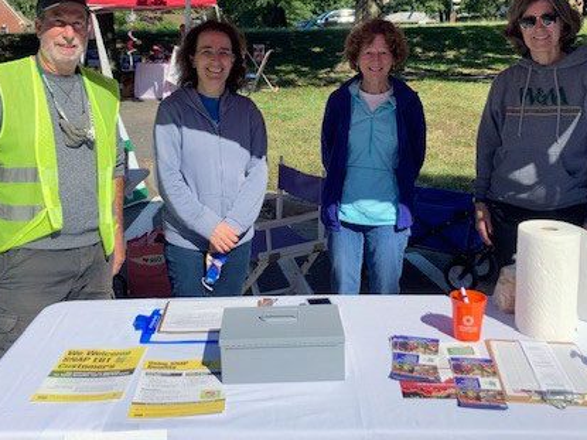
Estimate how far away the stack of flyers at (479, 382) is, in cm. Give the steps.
Endpoints: (455, 396), (505, 396)
Real size ≈ 12.2 cm
Size in the image = 505 − 455 = 50 px
Focal length ≈ 690 px
Distance from the camera = focal length × real size / size in the image = 690 × 12.2 / 50 = 168.4 cm
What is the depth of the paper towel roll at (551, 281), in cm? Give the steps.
Endpoints: (549, 220), (545, 341)
Real size ≈ 32.6 cm
Size in the image = √((549 − 545)² + (341 − 220)²) = 121 px
Distance from the camera = focal length × real size / size in the image = 690 × 32.6 / 121 = 185.9 cm
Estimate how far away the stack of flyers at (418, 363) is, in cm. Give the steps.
Endpoints: (390, 374), (452, 374)
Real size ≈ 15.6 cm
Size in the image = 452 − 390 = 62 px
Distance from the camera = focal length × real size / size in the image = 690 × 15.6 / 62 = 173.6 cm
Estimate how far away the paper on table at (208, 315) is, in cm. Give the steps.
Endpoints: (163, 308), (256, 305)
Real size ≈ 27.8 cm
Size in the image = √((256 − 163)² + (308 − 305)²) = 93 px
Distance from the camera = focal length × real size / size in the image = 690 × 27.8 / 93 = 206.3 cm
